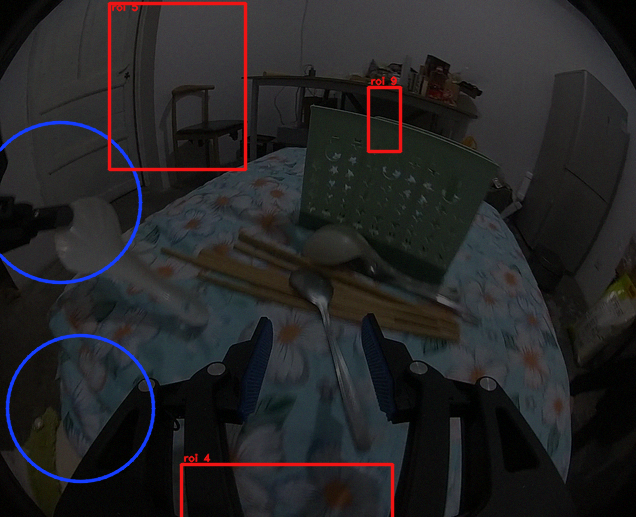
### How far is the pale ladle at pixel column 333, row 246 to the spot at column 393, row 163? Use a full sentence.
Taking depth into account, the pale ladle at pixel column 333, row 246 and the spot at column 393, row 163 are 9.4cm apart.

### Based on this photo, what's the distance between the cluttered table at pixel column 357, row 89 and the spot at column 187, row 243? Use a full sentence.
Taking depth into account, the cluttered table at pixel column 357, row 89 and the spot at column 187, row 243 are 105.1cm apart.

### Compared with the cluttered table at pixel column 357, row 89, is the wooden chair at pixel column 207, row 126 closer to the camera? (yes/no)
No

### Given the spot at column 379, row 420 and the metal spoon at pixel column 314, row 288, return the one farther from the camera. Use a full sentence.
As for the spot at column 379, row 420 and the metal spoon at pixel column 314, row 288, the farther away is the metal spoon at pixel column 314, row 288.

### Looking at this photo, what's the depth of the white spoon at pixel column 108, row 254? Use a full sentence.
From the lens, the white spoon at pixel column 108, row 254 is about 13.5cm away.

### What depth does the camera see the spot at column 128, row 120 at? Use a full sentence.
The spot at column 128, row 120 appears at a camera distance of 107.9cm.

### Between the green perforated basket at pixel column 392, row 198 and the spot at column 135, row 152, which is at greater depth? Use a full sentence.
Of the pair the green perforated basket at pixel column 392, row 198 and the spot at column 135, row 152, the one farther out is the spot at column 135, row 152.

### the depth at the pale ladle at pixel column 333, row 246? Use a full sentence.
The estimated depth of the pale ladle at pixel column 333, row 246 from the camera is 22.4cm.

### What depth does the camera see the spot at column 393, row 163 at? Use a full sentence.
The camera is separated from the spot at column 393, row 163 by 19.7cm.

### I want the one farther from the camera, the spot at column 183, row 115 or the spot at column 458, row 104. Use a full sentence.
Comparing the spot at column 183, row 115 with the spot at column 458, row 104, the object at greater depth is the spot at column 458, row 104.

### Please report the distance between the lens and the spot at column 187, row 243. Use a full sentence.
From where the picture was taken, the spot at column 187, row 243 is about 23.5cm away.

